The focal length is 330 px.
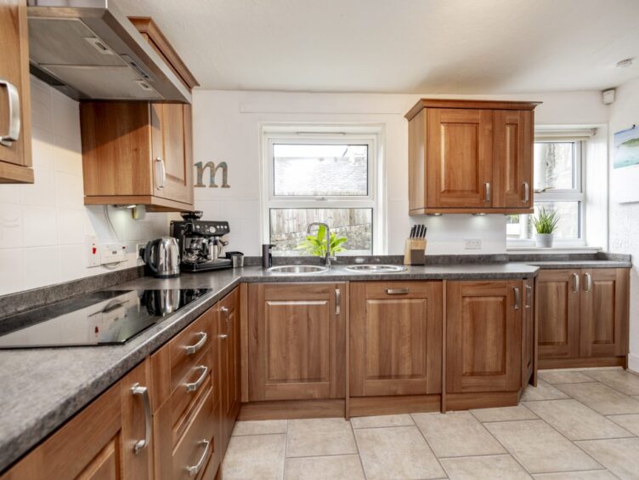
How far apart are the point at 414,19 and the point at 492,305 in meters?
1.74

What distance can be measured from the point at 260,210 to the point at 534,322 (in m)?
2.18

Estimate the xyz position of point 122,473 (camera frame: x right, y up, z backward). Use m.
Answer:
(-0.42, -0.50, -0.69)

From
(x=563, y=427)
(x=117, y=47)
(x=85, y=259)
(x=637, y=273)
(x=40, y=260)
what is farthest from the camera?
(x=637, y=273)

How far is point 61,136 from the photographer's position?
1.40 metres

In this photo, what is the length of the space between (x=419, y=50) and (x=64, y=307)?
2.30 metres

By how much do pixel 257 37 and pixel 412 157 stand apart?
1.41m

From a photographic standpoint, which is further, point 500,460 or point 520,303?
point 520,303

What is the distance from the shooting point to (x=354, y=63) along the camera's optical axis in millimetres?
2192

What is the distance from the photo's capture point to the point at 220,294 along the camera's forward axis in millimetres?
1526

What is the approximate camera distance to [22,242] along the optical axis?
117cm

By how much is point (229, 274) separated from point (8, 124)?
4.76 ft

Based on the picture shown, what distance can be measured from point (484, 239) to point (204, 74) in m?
2.54

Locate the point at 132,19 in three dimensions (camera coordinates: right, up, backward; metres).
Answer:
(-0.80, 0.94, -1.39)

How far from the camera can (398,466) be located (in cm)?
161

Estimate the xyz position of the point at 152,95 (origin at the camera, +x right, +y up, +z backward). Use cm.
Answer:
(-71, 62, -139)

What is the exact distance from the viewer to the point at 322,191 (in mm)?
2797

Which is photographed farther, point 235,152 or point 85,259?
point 235,152

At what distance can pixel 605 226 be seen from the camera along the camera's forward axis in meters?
2.82

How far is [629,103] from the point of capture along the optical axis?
8.55 ft

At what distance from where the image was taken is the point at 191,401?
114 centimetres

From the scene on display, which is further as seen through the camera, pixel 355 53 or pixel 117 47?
pixel 355 53

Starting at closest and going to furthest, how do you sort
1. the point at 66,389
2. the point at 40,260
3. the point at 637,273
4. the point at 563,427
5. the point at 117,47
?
1. the point at 66,389
2. the point at 117,47
3. the point at 40,260
4. the point at 563,427
5. the point at 637,273
